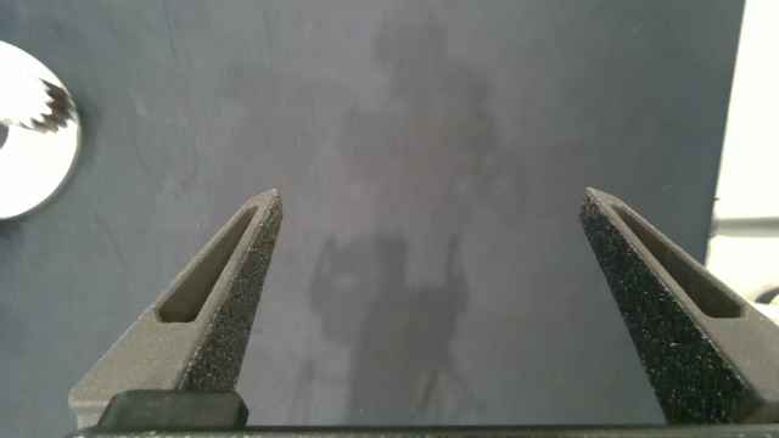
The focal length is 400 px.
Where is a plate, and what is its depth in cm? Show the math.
Location: (24, 170)
Edges: (40, 62), (40, 205)
Size in the image = 205 - 62 = 143 px
Real size ≈ 11.5 cm
Depth = focal length · real size / size in the image = 400 · 11.5 / 143 = 32.2 cm
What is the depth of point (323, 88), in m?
0.335
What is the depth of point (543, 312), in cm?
34.5
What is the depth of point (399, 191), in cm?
33.8
